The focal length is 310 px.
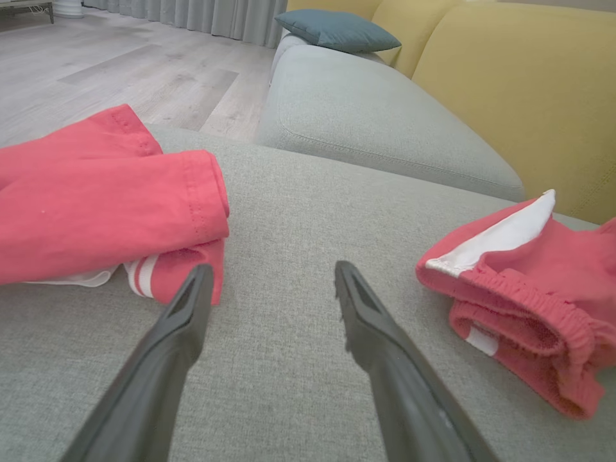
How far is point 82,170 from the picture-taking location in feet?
0.53

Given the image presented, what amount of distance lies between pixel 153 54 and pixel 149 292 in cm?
245.4

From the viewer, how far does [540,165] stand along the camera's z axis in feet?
2.37

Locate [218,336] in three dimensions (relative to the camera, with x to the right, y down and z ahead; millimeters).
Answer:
(-51, 61, 173)

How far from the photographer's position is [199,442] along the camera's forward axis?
0.13m

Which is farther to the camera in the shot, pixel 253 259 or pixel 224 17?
pixel 224 17

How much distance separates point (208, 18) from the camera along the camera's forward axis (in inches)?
123.07

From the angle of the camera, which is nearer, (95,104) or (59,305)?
(59,305)

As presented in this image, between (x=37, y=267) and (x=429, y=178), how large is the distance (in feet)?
2.07

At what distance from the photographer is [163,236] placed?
6.09 inches

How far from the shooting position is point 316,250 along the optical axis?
250 mm

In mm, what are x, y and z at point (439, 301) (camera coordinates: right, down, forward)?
(97, 53, 240)

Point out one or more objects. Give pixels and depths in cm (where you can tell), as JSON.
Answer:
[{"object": "red shorts", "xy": [554, 295]}, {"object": "folded red cloth", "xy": [54, 205], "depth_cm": 14.3}]

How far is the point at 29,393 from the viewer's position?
126mm

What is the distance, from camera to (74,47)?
1.78m

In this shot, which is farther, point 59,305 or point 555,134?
point 555,134

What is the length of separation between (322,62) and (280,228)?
0.98 meters

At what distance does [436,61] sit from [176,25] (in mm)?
2961
